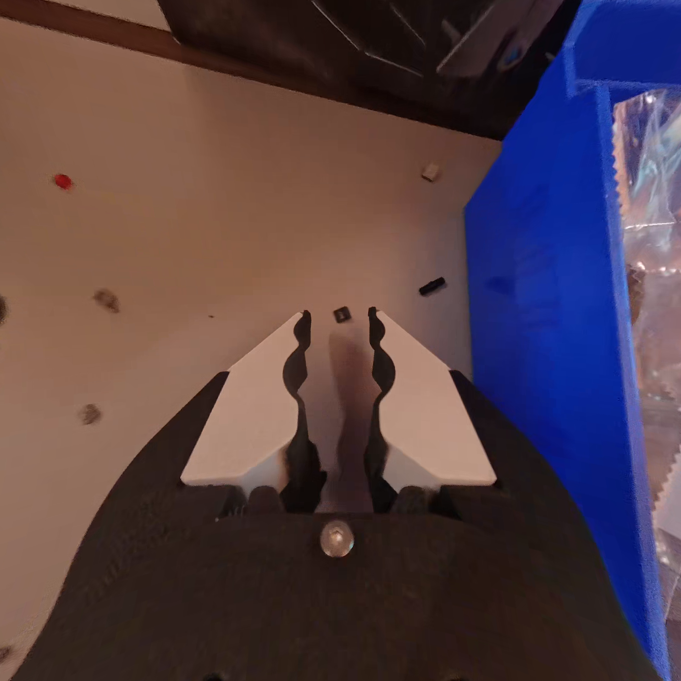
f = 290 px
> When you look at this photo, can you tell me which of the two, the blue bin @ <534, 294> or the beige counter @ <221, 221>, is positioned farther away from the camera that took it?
beige counter
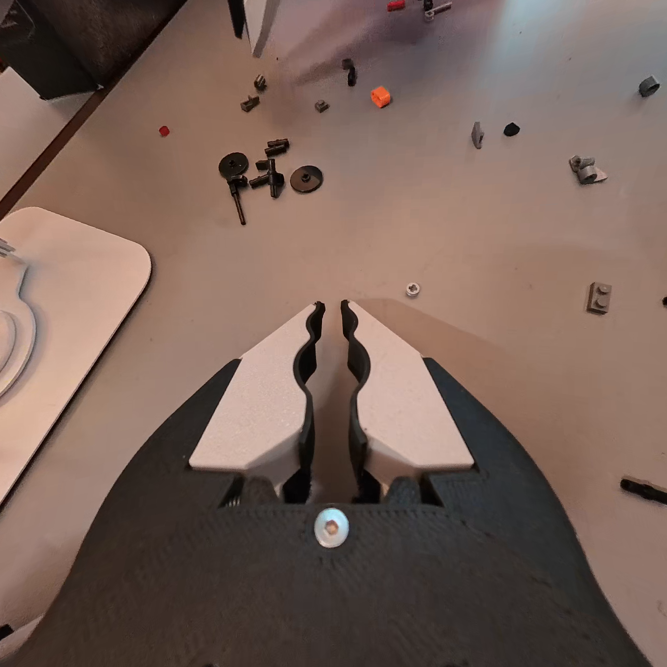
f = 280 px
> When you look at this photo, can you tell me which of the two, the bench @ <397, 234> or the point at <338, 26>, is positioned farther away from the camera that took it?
point at <338, 26>
